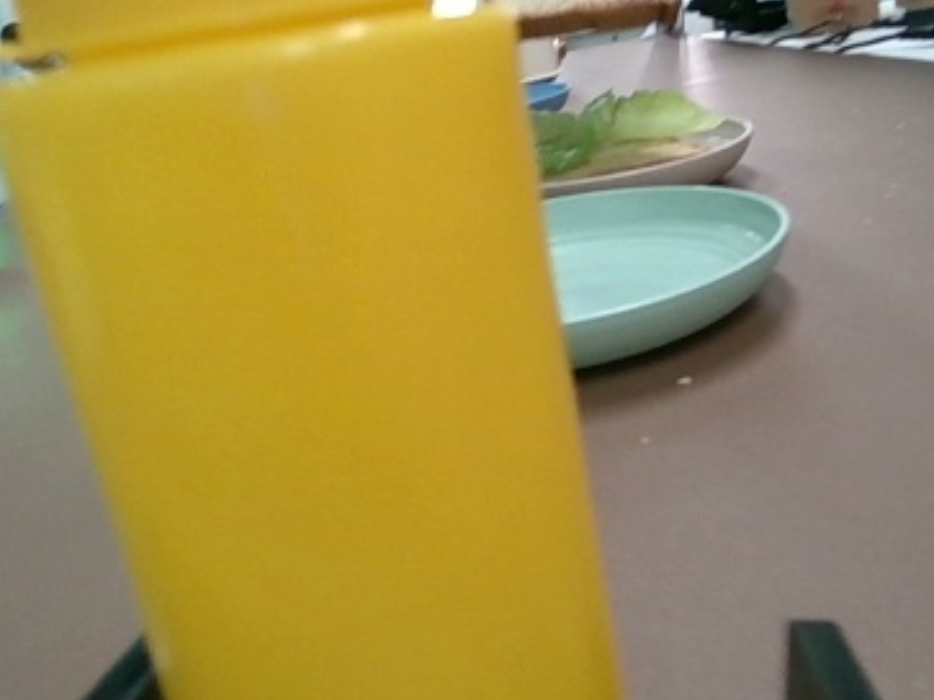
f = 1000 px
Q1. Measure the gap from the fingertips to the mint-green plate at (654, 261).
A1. 30.3 centimeters

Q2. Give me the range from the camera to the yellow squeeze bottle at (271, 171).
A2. 7.4 centimeters

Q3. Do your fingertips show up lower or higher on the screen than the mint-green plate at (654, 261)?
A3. lower

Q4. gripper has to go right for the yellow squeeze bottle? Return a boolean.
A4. false

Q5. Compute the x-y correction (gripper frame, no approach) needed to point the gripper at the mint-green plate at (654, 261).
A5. 5.1 centimeters right; 3.3 centimeters up

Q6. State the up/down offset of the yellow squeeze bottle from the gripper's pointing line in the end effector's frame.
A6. 7.8 centimeters up

